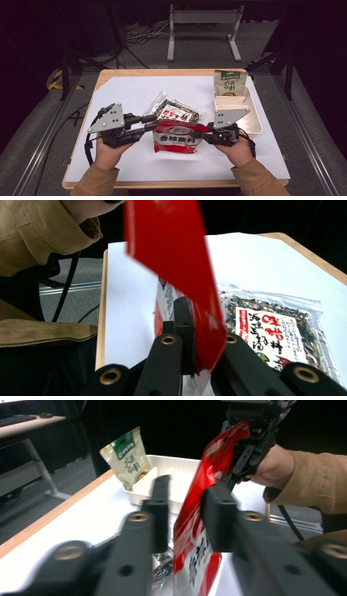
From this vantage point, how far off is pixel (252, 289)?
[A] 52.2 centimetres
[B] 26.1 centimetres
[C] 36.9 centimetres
C
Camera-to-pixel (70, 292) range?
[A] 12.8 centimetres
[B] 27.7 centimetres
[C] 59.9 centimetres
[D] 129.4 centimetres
D
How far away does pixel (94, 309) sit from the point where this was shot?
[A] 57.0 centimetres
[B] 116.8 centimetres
B
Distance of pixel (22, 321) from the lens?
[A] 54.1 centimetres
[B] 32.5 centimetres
B
